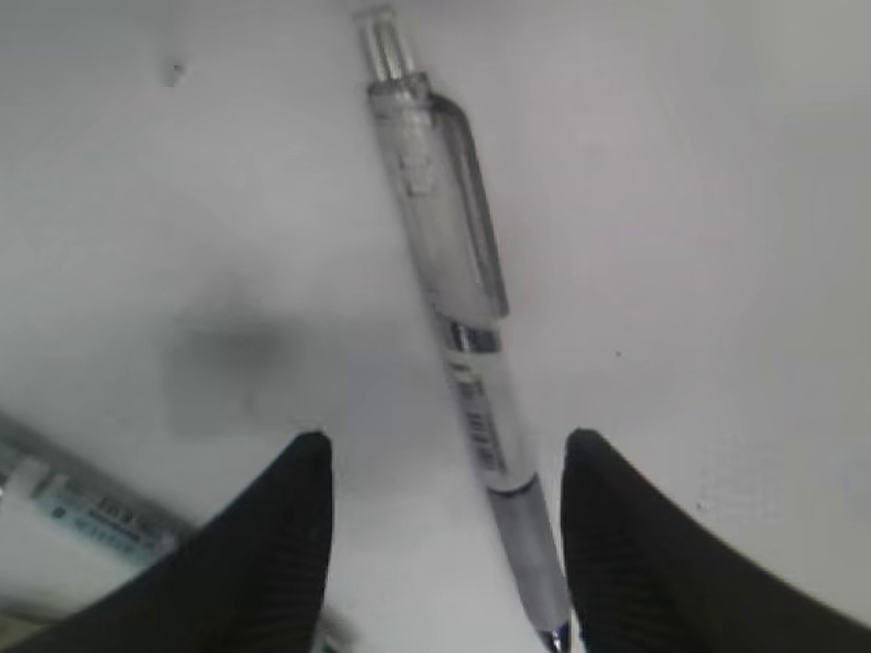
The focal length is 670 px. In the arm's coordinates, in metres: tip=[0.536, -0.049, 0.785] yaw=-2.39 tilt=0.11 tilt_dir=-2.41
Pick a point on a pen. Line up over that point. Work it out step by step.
Pen: at (425, 135)
Going straight down, the gripper lands at: (435, 415)
Offset right in the image ≈ -0.002 m
Offset up in the image ≈ 0.058 m
Image right, in the arm's axes = (cos(yaw), sin(yaw)) = (cos(-2.39), sin(-2.39)) = (-0.731, -0.683)
Image up, in the arm's axes = (-sin(yaw), cos(yaw)) = (0.683, -0.731)
Move = offset right * image right + offset up * image up = -0.002 * (-0.731, -0.683) + 0.058 * (0.683, -0.731) = (0.041, -0.041) m
New position = tip + move = (0.536, -0.049) + (0.041, -0.041) = (0.577, -0.090) m
Length of the move = sqrt(0.041^2 + (-0.041)^2) = 0.058 m
Already lined up (within 0.02 m)? 0.058 >= 0.02, so no
